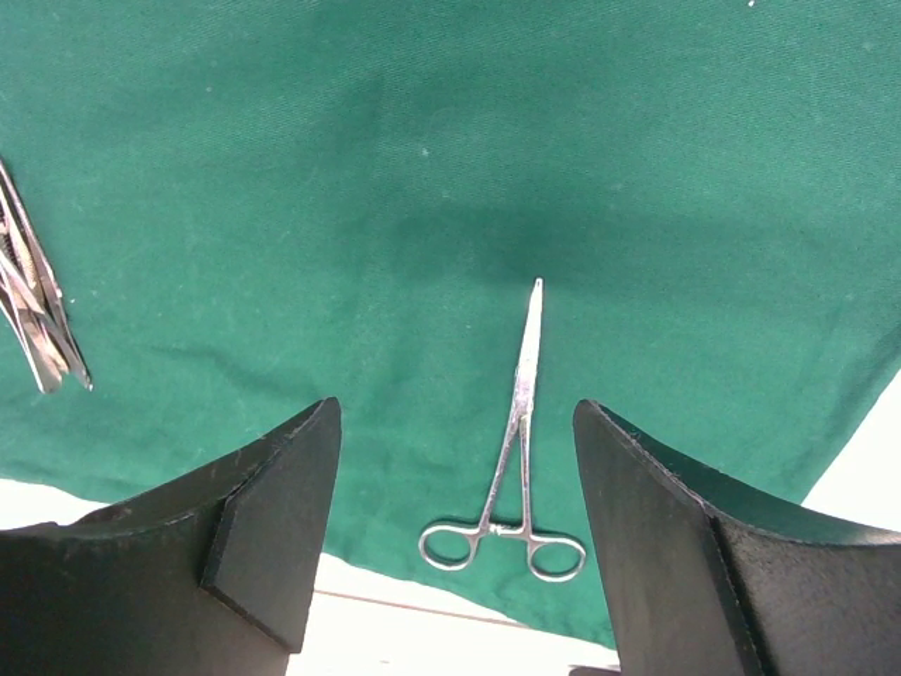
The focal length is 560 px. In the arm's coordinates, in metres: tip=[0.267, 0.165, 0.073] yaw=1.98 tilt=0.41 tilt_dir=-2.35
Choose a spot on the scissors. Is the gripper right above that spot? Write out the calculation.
Scissors: at (527, 369)
Going straight down, the gripper lands at: (485, 315)
Offset right in the picture ~ 0.017 m
Offset up in the picture ~ -0.021 m
Picture right, in the arm's axes = (cos(yaw), sin(yaw)) = (cos(1.98), sin(1.98)) = (-0.398, 0.917)
Picture up, in the arm's axes = (-sin(yaw), cos(yaw)) = (-0.917, -0.398)
Move = offset right * picture right + offset up * picture up = 0.017 * (-0.398, 0.917) + (-0.021) * (-0.917, -0.398) = (0.012, 0.024) m
New position = tip + move = (0.267, 0.165) + (0.012, 0.024) = (0.279, 0.189) m
Length of the move = sqrt(0.012**2 + 0.024**2) = 0.027 m
Lined up (within 0.02 m)? 0.027 >= 0.02, so no
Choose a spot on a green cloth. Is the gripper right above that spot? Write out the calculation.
Green cloth: at (296, 203)
Going straight down, the gripper lands at: (485, 315)
Offset right in the picture ~ -0.067 m
Offset up in the picture ~ 0.040 m
Picture right, in the arm's axes = (cos(yaw), sin(yaw)) = (cos(1.98), sin(1.98)) = (-0.398, 0.917)
Picture up, in the arm's axes = (-sin(yaw), cos(yaw)) = (-0.917, -0.398)
Move = offset right * picture right + offset up * picture up = -0.067 * (-0.398, 0.917) + 0.040 * (-0.917, -0.398) = (-0.010, -0.077) m
New position = tip + move = (0.267, 0.165) + (-0.010, -0.077) = (0.257, 0.088) m
Length of the move = sqrt((-0.010)**2 + (-0.077)**2) = 0.078 m
Lined up (within 0.02 m)? 0.078 >= 0.02, so no
